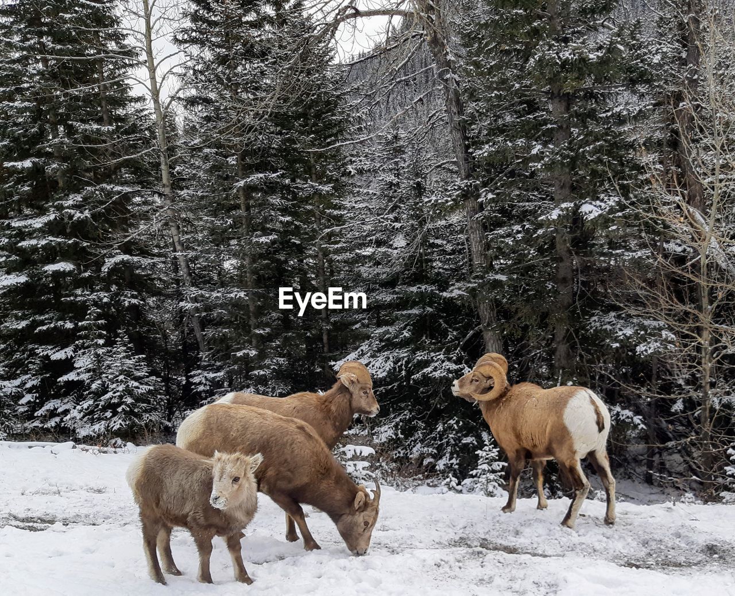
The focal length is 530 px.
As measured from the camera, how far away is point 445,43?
37.4 feet

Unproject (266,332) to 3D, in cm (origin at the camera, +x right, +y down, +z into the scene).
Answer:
(-310, 105, 1625)

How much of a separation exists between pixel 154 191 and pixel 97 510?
45.2 feet

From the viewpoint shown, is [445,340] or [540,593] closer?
[540,593]

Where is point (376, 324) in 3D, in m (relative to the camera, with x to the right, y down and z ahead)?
(0.29, 0.87, 17.47)

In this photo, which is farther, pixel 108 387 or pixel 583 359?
pixel 108 387

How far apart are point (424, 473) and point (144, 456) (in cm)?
848

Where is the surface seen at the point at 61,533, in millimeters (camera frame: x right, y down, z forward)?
(-3436, 2639, 5965)

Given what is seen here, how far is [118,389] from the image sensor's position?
581 inches

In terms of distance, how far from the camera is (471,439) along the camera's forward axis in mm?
12867

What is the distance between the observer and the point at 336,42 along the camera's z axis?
9.76 metres

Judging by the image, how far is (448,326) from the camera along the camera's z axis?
1505 centimetres

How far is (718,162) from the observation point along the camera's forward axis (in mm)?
9477

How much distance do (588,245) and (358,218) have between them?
7343 mm

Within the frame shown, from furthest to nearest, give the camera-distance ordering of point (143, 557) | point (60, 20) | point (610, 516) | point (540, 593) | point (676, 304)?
point (60, 20)
point (676, 304)
point (610, 516)
point (143, 557)
point (540, 593)

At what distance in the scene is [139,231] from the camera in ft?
56.2

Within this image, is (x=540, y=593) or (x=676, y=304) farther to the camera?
(x=676, y=304)

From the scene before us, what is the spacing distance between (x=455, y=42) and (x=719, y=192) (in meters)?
6.79

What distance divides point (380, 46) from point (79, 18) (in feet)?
44.8

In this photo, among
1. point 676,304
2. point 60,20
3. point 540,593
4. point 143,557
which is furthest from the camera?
point 60,20

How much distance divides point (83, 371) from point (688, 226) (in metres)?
15.7

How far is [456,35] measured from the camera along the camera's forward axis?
12828mm

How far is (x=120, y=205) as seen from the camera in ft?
63.4
